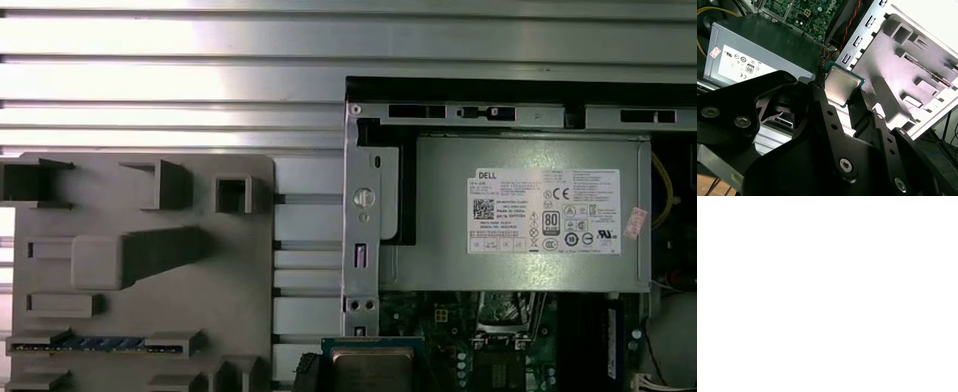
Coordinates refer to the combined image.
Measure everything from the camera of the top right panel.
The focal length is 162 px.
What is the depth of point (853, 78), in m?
0.149
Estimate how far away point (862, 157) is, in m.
0.081
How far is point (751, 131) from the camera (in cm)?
6.5
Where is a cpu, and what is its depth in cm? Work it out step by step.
Pixel: (842, 84)
Endpoints: (830, 100), (847, 70)
Apparent span = sqrt((847 - 830)^2 + (100 - 70)^2) = 34 px
Actual span: about 3.3 cm
Distance = focal length * actual span / apparent span = 162 * 3.3 / 34 = 15.7 cm
